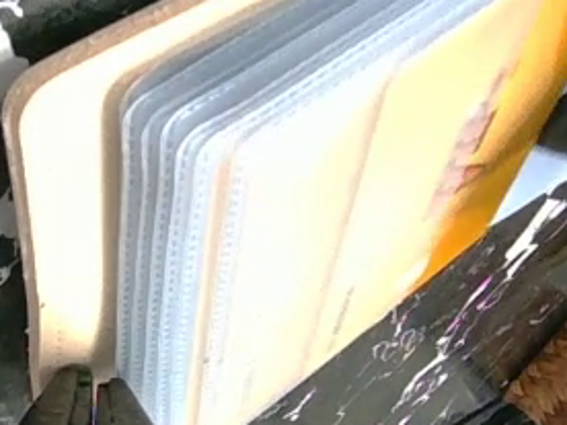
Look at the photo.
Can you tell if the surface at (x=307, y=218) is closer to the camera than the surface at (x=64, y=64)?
No.
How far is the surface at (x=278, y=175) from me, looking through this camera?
10.6 cm.
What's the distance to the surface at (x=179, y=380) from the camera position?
13.1 cm.
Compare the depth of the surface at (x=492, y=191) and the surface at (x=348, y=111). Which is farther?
The surface at (x=492, y=191).
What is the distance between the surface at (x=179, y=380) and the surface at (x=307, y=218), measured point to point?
3.2 cm.
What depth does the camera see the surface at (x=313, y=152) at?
10.9 cm.
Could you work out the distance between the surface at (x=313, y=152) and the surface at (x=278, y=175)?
0.6 cm.
